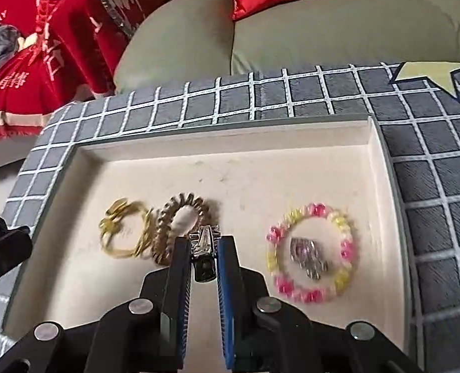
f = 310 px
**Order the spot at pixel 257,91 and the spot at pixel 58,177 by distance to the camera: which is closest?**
The spot at pixel 58,177.

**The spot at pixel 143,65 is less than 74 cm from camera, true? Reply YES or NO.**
YES.

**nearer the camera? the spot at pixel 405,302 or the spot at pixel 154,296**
The spot at pixel 154,296.

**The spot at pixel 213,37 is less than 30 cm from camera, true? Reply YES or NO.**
NO.

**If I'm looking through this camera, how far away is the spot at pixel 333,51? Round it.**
~48 cm.

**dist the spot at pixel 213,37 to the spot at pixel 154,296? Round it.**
~60 cm.

